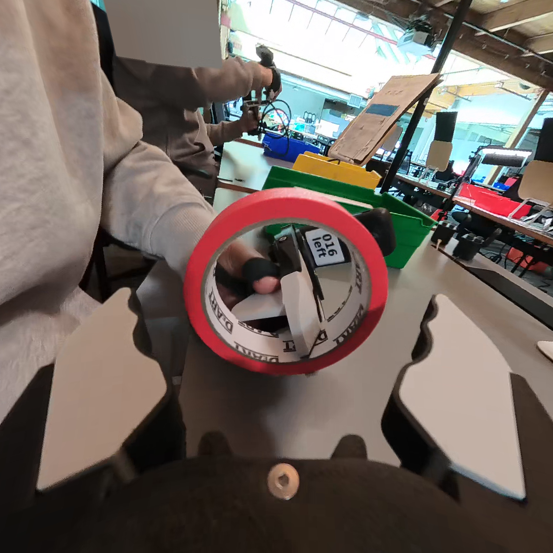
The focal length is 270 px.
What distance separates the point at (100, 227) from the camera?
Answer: 34.5 cm
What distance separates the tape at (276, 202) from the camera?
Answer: 10.9 cm
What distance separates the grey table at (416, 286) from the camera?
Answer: 47.5 cm
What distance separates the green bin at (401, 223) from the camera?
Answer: 46.5 cm
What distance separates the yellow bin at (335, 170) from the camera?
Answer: 90.6 cm
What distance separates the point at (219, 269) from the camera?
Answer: 21.6 cm
